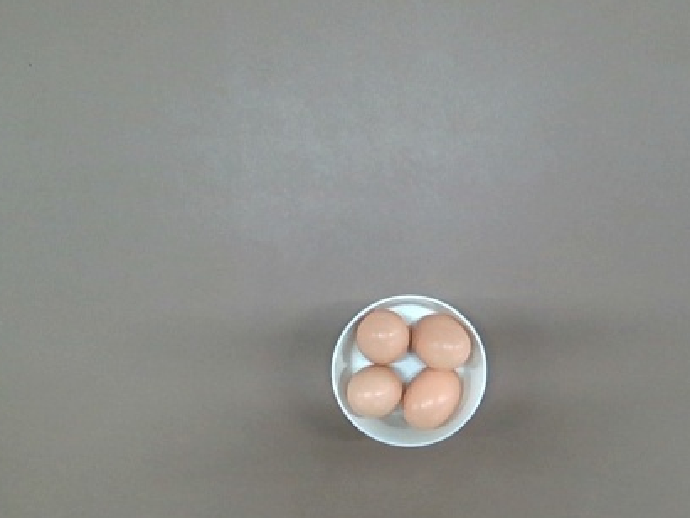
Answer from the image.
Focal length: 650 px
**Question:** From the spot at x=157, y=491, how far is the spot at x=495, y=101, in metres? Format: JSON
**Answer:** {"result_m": 0.436}

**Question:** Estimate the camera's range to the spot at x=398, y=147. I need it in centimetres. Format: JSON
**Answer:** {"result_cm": 53.1}

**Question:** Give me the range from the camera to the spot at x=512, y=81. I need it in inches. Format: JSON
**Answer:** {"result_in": 20.6}

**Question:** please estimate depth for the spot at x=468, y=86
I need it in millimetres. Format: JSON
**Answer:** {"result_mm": 525}

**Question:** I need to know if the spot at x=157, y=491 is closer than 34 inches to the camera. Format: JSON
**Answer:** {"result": true}

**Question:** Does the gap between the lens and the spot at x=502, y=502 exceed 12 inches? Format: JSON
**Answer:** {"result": true}

